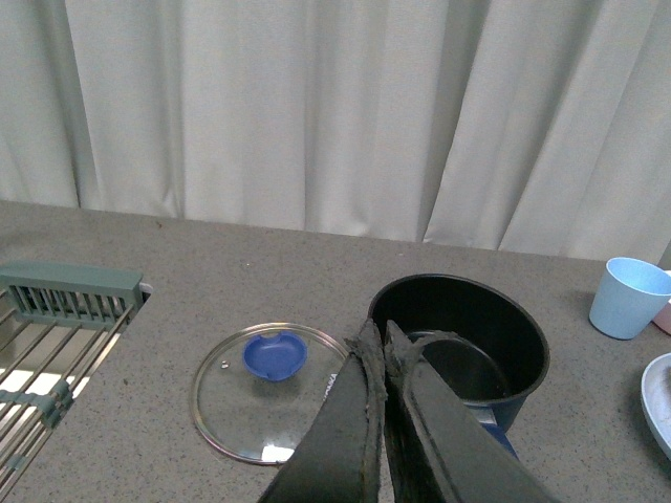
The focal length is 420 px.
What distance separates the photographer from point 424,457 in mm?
67

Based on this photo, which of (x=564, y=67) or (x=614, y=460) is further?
(x=564, y=67)

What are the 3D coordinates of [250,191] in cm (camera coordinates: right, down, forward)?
(-13.7, -10.8, 67.3)

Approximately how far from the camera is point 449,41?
21.36 inches

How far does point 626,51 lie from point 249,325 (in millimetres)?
580

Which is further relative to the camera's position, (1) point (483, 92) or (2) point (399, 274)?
(2) point (399, 274)

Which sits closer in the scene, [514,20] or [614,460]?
[614,460]

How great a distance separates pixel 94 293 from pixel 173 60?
0.344 metres

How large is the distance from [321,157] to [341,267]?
17.4 centimetres

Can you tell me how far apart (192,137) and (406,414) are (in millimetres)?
644

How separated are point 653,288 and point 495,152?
27.0 centimetres

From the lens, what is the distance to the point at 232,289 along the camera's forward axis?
1.866ft

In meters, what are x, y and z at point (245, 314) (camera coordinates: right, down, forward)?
(-0.113, 0.072, 0.531)

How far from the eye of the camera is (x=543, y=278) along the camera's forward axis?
2.120 feet

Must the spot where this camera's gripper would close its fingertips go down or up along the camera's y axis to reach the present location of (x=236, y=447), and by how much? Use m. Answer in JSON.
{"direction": "down", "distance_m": 0.154}

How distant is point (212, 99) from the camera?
59.9cm

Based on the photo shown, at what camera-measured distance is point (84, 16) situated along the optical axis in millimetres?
545

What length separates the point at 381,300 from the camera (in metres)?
0.443

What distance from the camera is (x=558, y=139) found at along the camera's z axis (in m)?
0.575

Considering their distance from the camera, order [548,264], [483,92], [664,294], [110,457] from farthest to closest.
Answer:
[548,264], [483,92], [664,294], [110,457]

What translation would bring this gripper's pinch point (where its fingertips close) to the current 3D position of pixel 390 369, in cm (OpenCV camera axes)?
(0.1, 0.4, -1.8)

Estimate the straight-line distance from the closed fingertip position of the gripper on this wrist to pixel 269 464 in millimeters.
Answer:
317

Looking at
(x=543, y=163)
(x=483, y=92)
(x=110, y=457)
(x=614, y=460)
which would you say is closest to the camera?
(x=110, y=457)

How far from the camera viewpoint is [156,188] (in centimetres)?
69.2

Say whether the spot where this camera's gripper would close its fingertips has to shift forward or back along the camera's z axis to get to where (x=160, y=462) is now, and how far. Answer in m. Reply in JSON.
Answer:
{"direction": "forward", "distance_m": 0.263}

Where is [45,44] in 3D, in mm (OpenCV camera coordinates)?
(-415, -306, 594)

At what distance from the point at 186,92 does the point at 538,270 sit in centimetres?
59.9
